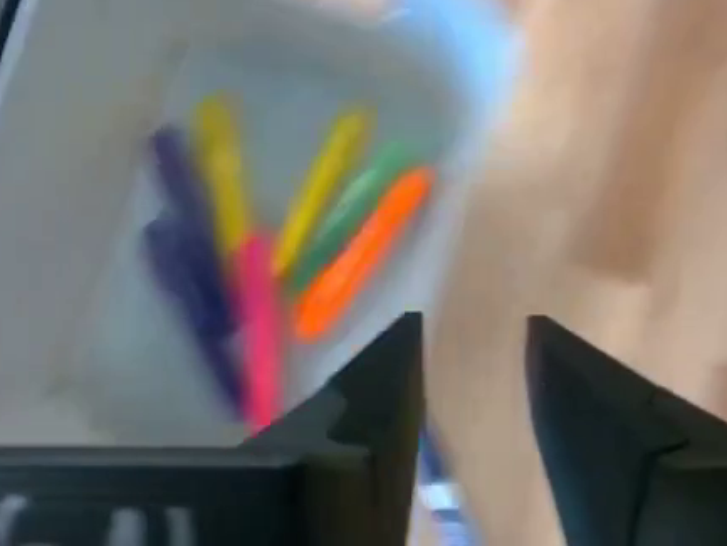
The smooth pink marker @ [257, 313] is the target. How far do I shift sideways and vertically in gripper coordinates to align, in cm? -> 8.2 centimeters left and 4.3 centimeters down.
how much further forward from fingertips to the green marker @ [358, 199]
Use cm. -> Approx. 12.6 centimeters.
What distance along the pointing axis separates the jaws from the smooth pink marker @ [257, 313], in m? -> Approx. 0.099 meters.
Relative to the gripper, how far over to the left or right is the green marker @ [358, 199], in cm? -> 4.3 centimeters left.
